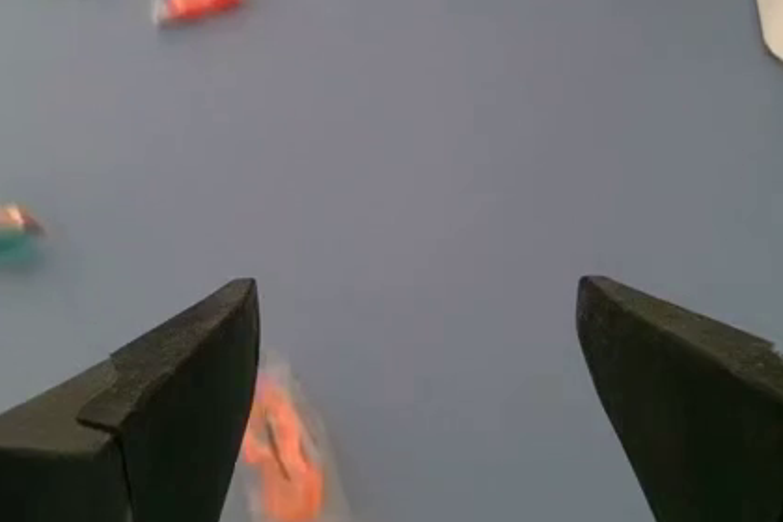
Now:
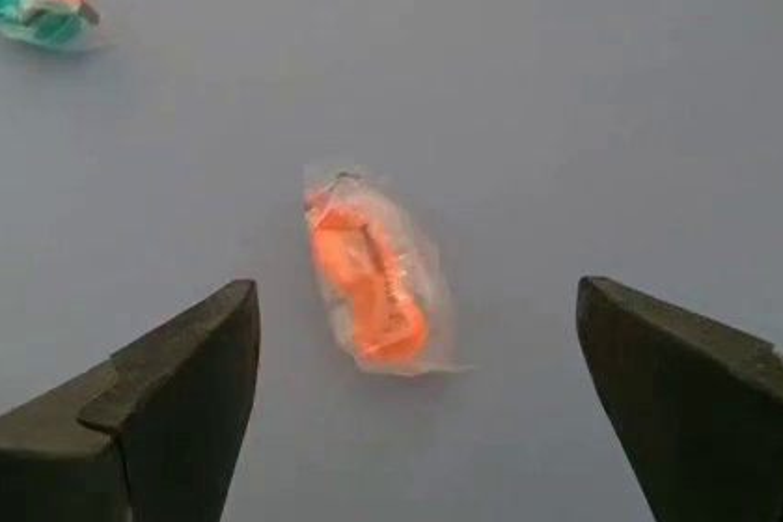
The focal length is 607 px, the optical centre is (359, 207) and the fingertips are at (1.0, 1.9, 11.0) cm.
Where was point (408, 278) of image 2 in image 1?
[302, 450]
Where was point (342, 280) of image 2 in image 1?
[249, 461]
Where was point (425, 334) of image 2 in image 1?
[319, 494]
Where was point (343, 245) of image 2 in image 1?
[249, 428]
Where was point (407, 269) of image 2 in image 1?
[300, 443]
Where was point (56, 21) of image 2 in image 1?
[6, 241]
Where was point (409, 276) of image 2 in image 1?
[302, 449]
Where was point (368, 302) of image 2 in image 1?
[270, 478]
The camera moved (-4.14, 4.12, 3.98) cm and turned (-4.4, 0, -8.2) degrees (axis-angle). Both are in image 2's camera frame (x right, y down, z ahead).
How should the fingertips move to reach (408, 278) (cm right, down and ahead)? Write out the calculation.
In image 1: (302, 450)
Lens distortion: small
Corrected for the turn = (302, 450) rotated by (4.4, 0, 8.2) degrees = (274, 387)
Parallax in x = 274 − 408 = -134 px
Pixels from centre = 274 − 359 = -85 px
Depth = (focal length × move right − pixels from centre × move ahead) ÷ parallax = (607 × (-4.14) − (-85) × 3.98) ÷ (-134) = (-2512.98 − (-338.3)) ÷ (-134) = -2174.68 ÷ (-134) = 16.2 cm
Right of the camera = (x − centre x) × depth ÷ focal length = (408 − 359) × 16.2 ÷ 607 = 1.3 cm
Down from the camera = (y − centre y) × depth ÷ focal length = (278 − 207) × 16.2 ÷ 607 = 1.9 cm
Offset = (right, down, depth) − fingertips = (1.3, 1.9, 16.2) − (1.0, 1.9, 11.0) = (0.3, 0.0, 5.2) cm
Is that point where the fingertips would close? no
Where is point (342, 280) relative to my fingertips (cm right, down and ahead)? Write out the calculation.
In image 1: (249, 461)
Lens distortion: small
Corrected for the turn = (249, 461) rotated by (4.4, 0, 8.2) degrees = (221, 390)
Parallax in x = 221 − 342 = -121 px
Pixels from centre = 221 − 359 = -138 px
Depth = (focal length × move right − pixels from centre × move ahead) ÷ parallax = (607 × (-4.14) − (-138) × 3.98) ÷ (-121) = (-2512.98 − (-549.24)) ÷ (-121) = -1963.74 ÷ (-121) = 16.2 cm
Right of the camera = (x − centre x) × depth ÷ focal length = (342 − 359) × 16.2 ÷ 607 = -0.5 cm
Down from the camera = (y − centre y) × depth ÷ focal length = (280 − 207) × 16.2 ÷ 607 = 1.9 cm
Offset = (right, down, depth) − fingertips = (-0.5, 1.9, 16.2) − (1.0, 1.9, 11.0) = (-1.5, 0.0, 5.2) cm
Is that point where the fingertips would close? no
